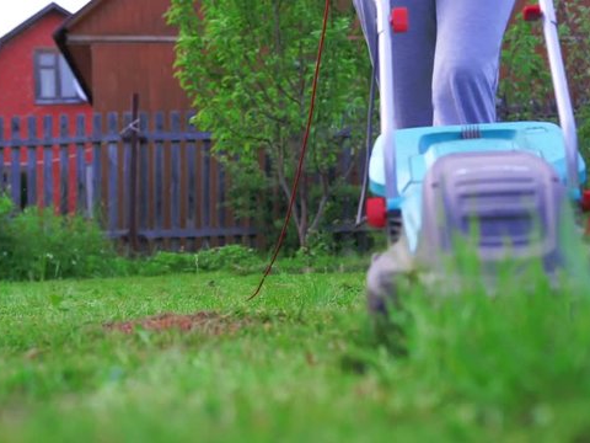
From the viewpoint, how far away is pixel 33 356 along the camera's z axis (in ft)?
8.73

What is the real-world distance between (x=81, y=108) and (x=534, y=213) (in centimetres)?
2196

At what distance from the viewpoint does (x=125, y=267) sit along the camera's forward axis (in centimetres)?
891

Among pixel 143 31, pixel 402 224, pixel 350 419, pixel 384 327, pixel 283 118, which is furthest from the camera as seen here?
pixel 143 31

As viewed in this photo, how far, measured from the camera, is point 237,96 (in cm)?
870

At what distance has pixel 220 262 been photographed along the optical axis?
8711mm

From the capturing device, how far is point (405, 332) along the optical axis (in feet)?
6.77

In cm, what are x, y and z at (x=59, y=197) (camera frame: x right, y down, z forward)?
(-232, -24, 1050)

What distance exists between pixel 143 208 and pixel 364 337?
8.51 meters

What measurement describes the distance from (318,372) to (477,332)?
41 cm

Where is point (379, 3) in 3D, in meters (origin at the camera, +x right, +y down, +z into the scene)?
(0.25, -0.64, 3.09)

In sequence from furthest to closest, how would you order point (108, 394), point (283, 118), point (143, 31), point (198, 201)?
point (143, 31) > point (198, 201) > point (283, 118) > point (108, 394)

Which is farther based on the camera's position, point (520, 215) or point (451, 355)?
point (520, 215)

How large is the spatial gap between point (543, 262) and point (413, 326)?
404 millimetres

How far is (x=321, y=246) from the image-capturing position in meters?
8.72

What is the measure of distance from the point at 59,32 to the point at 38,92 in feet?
30.0

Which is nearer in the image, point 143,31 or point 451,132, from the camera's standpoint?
point 451,132

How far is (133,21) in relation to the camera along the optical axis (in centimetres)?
1643

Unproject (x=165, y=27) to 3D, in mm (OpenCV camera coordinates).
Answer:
(-2006, -2996, 16470)

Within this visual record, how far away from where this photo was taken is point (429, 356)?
5.57 ft

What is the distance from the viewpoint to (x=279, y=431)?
1451mm

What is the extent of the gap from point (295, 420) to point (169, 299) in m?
3.70

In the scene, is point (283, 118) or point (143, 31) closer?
point (283, 118)
